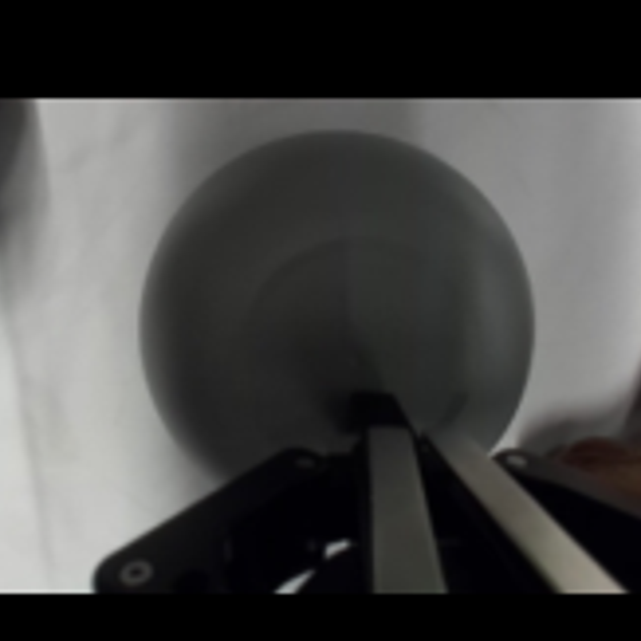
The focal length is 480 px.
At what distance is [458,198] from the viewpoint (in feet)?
0.627

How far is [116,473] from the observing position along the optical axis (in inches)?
8.70

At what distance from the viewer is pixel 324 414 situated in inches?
6.33

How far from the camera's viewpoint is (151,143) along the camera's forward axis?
0.678ft

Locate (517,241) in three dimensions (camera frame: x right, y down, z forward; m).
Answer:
(0.093, -0.037, 0.237)

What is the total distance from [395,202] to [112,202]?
123 mm

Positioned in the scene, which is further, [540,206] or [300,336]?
[540,206]

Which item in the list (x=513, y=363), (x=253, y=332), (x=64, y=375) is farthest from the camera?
(x=64, y=375)

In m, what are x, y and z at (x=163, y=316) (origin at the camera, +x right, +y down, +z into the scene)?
(-0.059, -0.002, 0.176)

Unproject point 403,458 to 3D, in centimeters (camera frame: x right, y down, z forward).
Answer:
(1.8, 3.1, 10.6)

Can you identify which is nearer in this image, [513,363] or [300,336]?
[300,336]

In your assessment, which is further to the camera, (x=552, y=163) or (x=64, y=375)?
(x=552, y=163)

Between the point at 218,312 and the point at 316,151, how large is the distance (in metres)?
0.075

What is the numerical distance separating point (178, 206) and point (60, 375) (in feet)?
0.315

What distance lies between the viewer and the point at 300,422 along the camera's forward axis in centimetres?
16.1

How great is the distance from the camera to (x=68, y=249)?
20.6 cm

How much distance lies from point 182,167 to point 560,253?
181mm

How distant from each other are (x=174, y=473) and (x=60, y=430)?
5.8 cm

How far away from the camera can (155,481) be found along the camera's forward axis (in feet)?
0.736

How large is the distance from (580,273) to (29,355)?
0.867ft

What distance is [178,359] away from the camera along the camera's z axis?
169 mm

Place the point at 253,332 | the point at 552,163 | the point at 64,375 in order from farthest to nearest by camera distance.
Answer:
the point at 552,163
the point at 64,375
the point at 253,332

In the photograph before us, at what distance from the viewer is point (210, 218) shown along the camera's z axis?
181 millimetres
